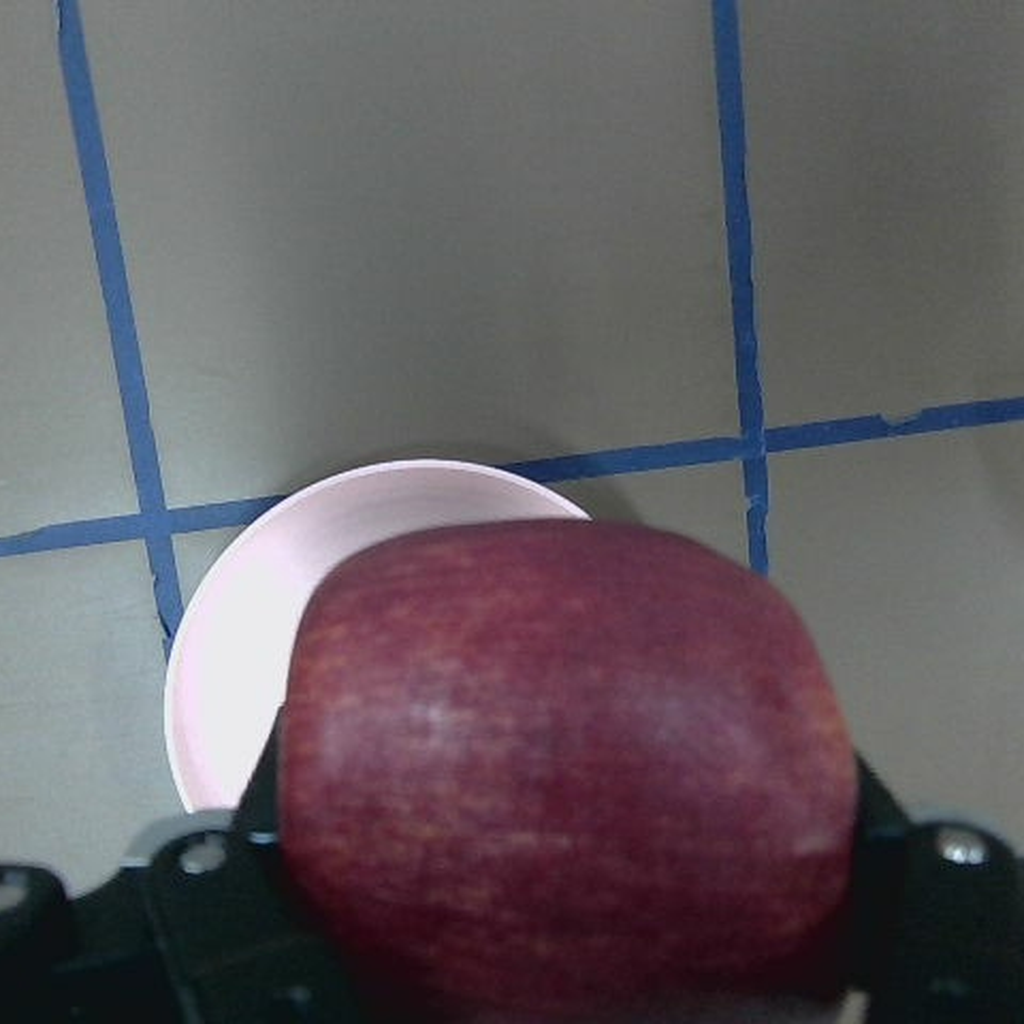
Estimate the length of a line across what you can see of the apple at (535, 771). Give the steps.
Real size ≈ 6.8 cm
Opposite edges: (280, 771), (854, 771)
Size in pixels = 854 − 280 = 574 px
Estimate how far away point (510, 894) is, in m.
0.104
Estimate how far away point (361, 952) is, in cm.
10.9
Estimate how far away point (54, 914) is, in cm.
10.2
